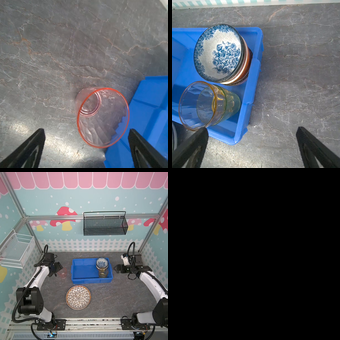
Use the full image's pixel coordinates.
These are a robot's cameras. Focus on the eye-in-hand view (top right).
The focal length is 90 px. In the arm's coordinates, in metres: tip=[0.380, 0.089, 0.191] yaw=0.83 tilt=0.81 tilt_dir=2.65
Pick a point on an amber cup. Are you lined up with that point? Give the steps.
Amber cup: at (195, 104)
Spot straight below the gripper: (267, 120)
Offset right in the image ≈ -0.140 m
Offset up in the image ≈ 0.036 m
Image right, in the arm's axes = (cos(yaw), sin(yaw)) = (cos(0.83), sin(0.83)) = (0.675, 0.738)
Image up, in the arm's axes = (-sin(yaw), cos(yaw)) = (-0.738, 0.675)
Move = offset right * image right + offset up * image up = -0.140 * (0.675, 0.738) + 0.036 * (-0.738, 0.675) = (-0.121, -0.079) m
Target = tip + move = (0.380, 0.089) + (-0.121, -0.079) = (0.259, 0.010) m
Distance to move = sqrt((-0.121)^2 + (-0.079)^2) = 0.145 m
Lined up (within 0.02 m)? 0.145 >= 0.02, so no
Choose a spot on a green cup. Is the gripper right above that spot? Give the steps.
Green cup: at (231, 102)
Spot straight below the gripper: (267, 120)
Offset right in the image ≈ -0.072 m
Offset up in the image ≈ 0.042 m
Image right, in the arm's axes = (cos(yaw), sin(yaw)) = (cos(0.83), sin(0.83)) = (0.675, 0.738)
Image up, in the arm's axes = (-sin(yaw), cos(yaw)) = (-0.738, 0.675)
Move = offset right * image right + offset up * image up = -0.072 * (0.675, 0.738) + 0.042 * (-0.738, 0.675) = (-0.080, -0.025) m
Target = tip + move = (0.380, 0.089) + (-0.080, -0.025) = (0.300, 0.064) m
Distance to move = sqrt((-0.080)^2 + (-0.025)^2) = 0.084 m
Lined up (within 0.02 m)? 0.084 >= 0.02, so no
